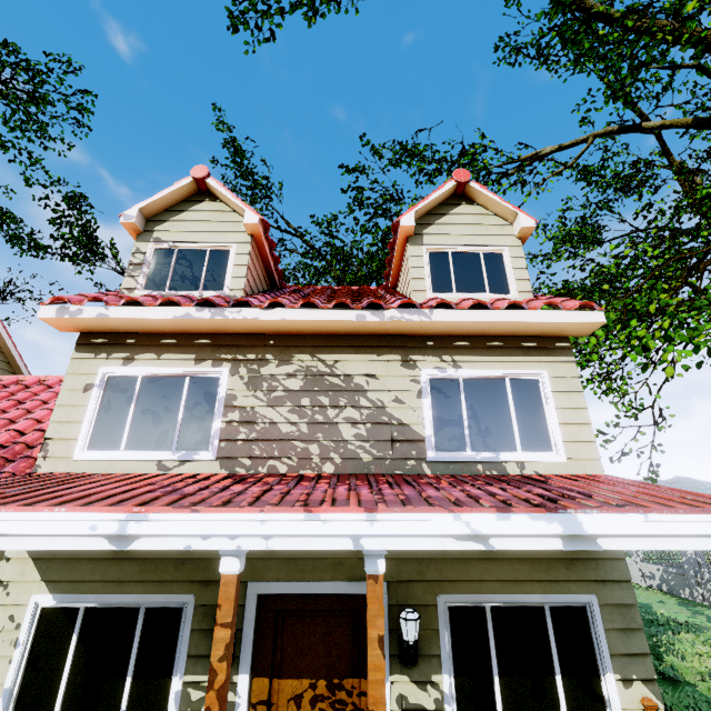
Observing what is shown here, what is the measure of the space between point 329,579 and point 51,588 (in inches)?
136

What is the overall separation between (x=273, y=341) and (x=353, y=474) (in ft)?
8.00

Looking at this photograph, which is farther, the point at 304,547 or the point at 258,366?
the point at 258,366

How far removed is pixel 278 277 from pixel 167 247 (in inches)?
92.9

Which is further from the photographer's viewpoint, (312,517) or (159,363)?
(159,363)

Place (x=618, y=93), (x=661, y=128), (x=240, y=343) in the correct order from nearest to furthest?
(x=240, y=343) → (x=661, y=128) → (x=618, y=93)

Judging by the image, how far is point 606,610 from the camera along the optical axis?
4.41 meters

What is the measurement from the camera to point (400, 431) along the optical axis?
17.2 ft

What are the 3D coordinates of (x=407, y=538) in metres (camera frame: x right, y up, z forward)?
(0.43, -1.51, 2.93)

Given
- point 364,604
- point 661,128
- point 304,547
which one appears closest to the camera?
point 304,547

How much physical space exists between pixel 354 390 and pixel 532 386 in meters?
2.80

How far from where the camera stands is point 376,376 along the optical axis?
557cm

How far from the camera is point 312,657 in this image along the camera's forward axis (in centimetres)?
425

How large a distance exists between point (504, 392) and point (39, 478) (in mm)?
6437

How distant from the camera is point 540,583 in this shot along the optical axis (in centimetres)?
452

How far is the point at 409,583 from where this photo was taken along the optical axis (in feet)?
14.8

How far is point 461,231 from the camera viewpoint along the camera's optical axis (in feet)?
21.9

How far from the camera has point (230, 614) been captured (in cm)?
282

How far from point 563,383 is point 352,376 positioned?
3.30 metres

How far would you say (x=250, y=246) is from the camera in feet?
21.4

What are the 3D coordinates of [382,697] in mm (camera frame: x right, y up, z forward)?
(202, -2534, 2637)

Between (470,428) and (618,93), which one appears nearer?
(470,428)

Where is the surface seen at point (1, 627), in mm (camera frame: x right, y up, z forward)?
(-4230, -3247, 4250)
